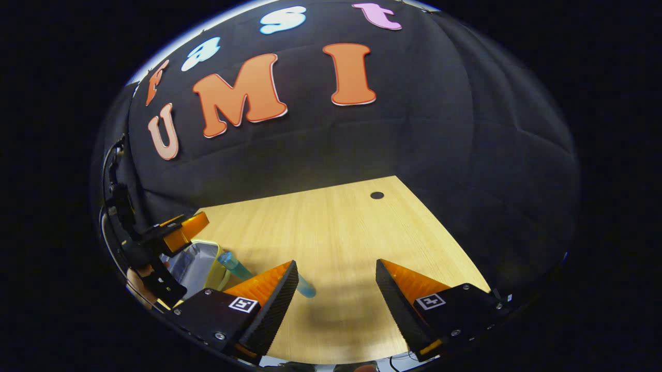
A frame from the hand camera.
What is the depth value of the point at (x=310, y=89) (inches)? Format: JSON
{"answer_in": 18.0}
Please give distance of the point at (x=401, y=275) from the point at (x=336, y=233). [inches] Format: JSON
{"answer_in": 14.8}
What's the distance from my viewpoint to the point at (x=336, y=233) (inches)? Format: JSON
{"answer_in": 18.6}
